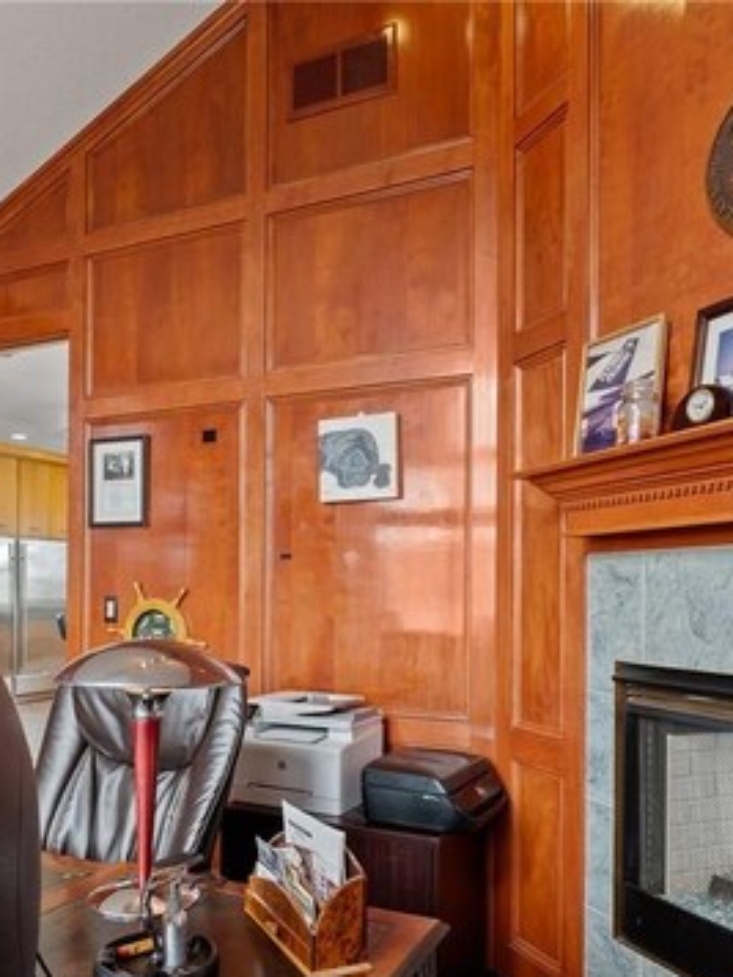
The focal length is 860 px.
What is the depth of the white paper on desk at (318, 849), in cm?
124.0
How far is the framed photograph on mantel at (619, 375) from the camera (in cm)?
227.0
